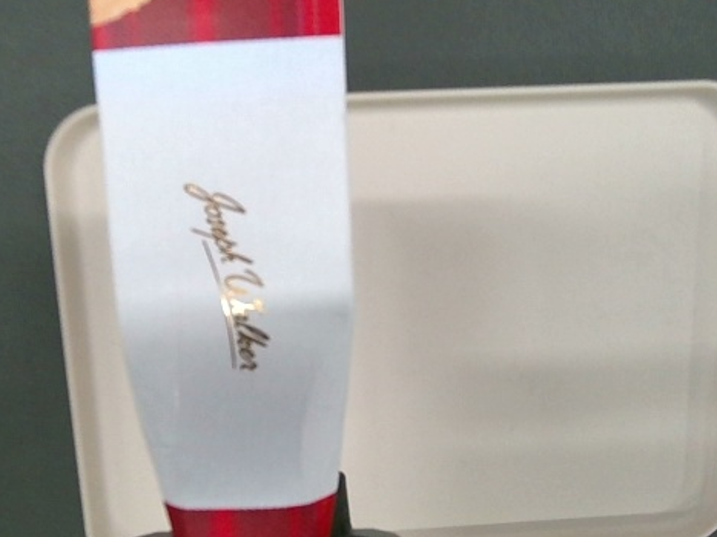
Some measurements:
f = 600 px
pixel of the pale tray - (553, 312)
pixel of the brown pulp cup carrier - brown pulp cup carrier not visible
